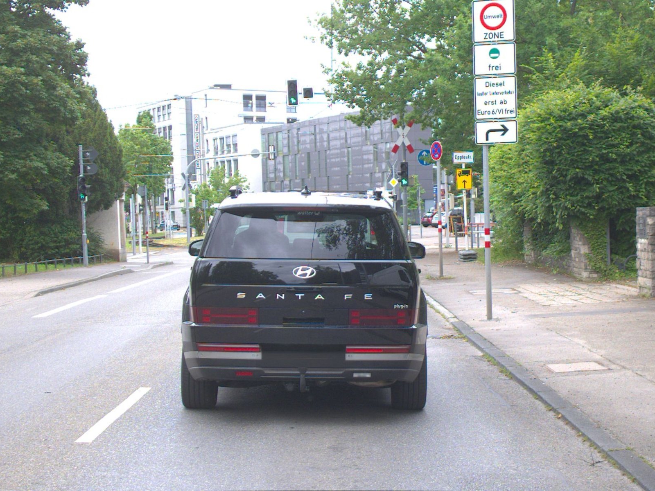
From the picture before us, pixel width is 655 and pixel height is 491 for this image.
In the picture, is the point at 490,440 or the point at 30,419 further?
the point at 30,419

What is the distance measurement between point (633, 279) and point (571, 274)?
242 cm

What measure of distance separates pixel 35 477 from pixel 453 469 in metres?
2.49

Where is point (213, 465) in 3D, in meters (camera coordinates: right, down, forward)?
(-0.70, 1.35, 8.63)

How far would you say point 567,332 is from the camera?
1734 centimetres

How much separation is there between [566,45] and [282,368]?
28097 millimetres

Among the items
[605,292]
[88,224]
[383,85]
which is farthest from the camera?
[88,224]

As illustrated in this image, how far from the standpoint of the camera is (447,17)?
42862mm

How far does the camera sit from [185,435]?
975 centimetres

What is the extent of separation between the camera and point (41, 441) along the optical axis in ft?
30.9

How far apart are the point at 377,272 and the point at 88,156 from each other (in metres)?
43.8

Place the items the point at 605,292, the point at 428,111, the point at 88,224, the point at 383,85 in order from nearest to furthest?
the point at 605,292, the point at 428,111, the point at 383,85, the point at 88,224

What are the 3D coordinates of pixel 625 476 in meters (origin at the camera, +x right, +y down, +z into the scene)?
(1.77, 1.36, 8.32)

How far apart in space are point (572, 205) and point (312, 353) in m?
18.8

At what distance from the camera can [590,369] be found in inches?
527

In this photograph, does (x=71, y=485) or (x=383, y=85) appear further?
(x=383, y=85)

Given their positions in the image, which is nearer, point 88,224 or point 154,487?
point 154,487

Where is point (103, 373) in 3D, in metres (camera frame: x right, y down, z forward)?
(-2.14, 1.22, 13.43)

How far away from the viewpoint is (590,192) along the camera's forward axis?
27551 mm

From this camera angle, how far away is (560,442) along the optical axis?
31.3 feet

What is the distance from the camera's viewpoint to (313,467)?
8879mm

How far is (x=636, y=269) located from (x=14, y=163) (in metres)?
20.0

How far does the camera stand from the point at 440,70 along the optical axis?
1751 inches
